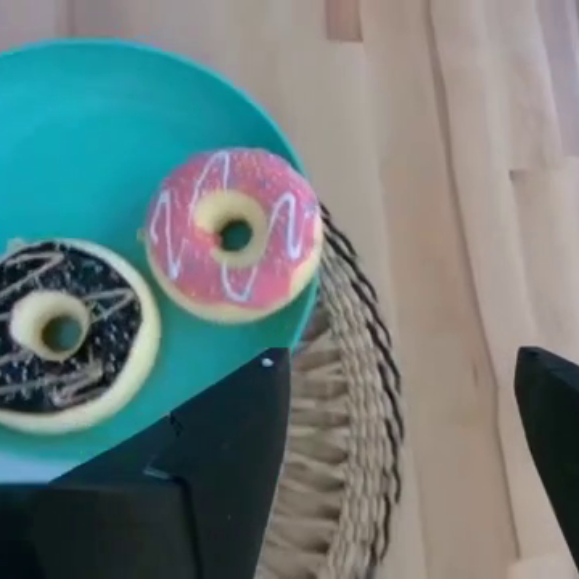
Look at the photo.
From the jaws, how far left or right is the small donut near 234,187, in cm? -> 7.0 cm left
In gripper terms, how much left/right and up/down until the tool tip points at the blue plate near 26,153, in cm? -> 17.9 cm left, then 2.6 cm up
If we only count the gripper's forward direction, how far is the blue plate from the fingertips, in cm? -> ~16.8 cm
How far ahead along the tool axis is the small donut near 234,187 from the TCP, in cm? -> ~14.2 cm
